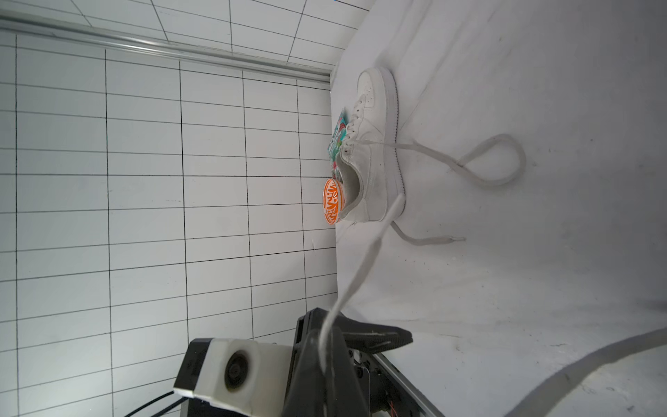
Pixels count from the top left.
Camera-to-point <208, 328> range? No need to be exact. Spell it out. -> sixty-six centimetres
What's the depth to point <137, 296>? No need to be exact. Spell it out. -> sixty centimetres
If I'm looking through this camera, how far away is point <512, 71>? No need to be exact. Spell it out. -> twenty-five centimetres
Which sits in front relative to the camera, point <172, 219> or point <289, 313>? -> point <172, 219>
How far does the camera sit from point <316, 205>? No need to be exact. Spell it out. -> seventy-eight centimetres
